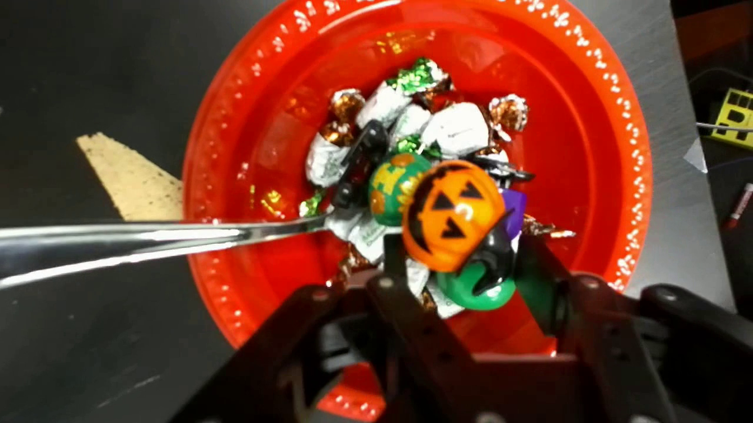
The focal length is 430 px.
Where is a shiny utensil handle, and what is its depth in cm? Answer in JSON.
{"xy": [45, 251], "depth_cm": 10.7}
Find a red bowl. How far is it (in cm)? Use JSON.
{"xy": [521, 47], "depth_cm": 15.9}
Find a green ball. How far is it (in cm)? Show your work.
Location: (398, 174)
Edges: (376, 220), (410, 153)
Span in the image = sqrt((410 - 376)**2 + (220 - 153)**2) = 75 px
Real span ~ 2.9 cm
Distance = focal length * real span / span in the image = 430 * 2.9 / 75 = 16.6 cm
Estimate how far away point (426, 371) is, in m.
0.08
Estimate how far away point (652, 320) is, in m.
0.12
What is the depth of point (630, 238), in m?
0.17
